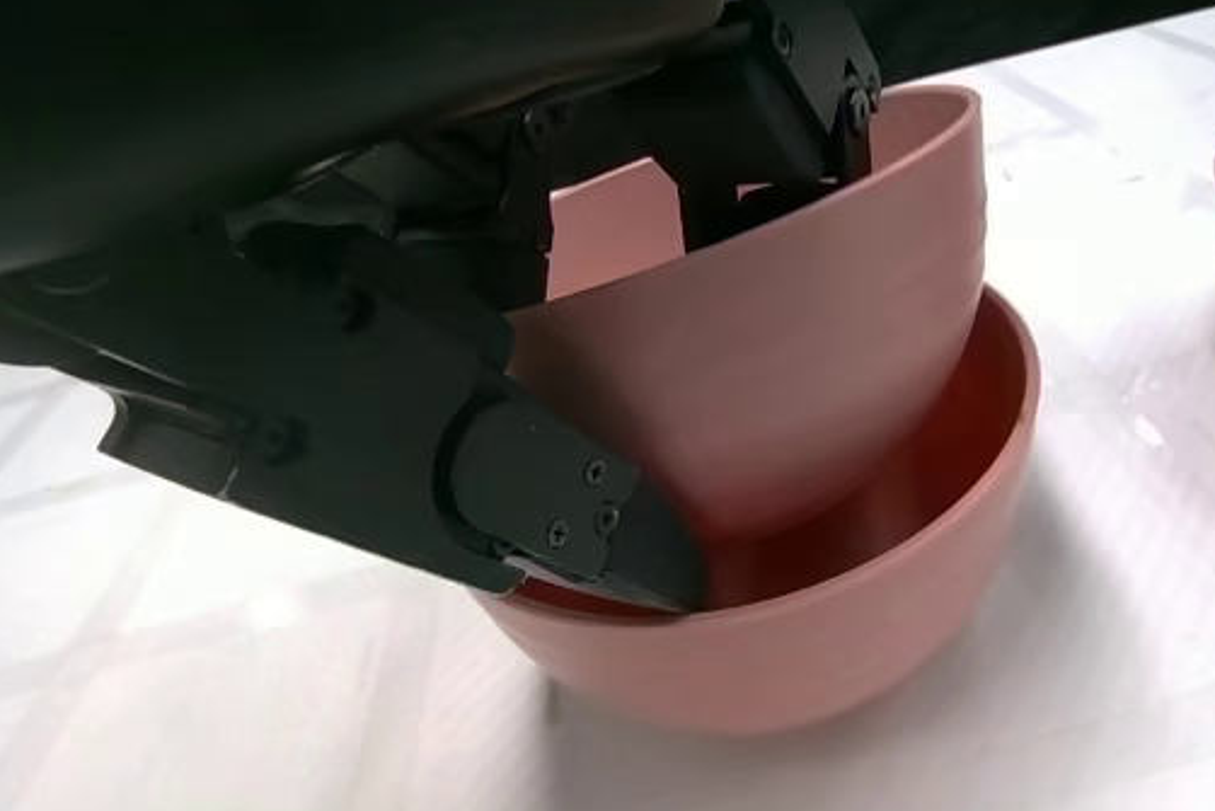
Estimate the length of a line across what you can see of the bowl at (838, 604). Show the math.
Physical span ≈ 8.3 cm
Opposite edges: (593, 697), (1029, 435)
Apparent span = sqrt((1029 - 593)^2 + (697 - 435)^2) = 509 px
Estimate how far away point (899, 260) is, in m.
0.136
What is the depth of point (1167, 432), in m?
0.239
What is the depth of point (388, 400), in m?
0.092
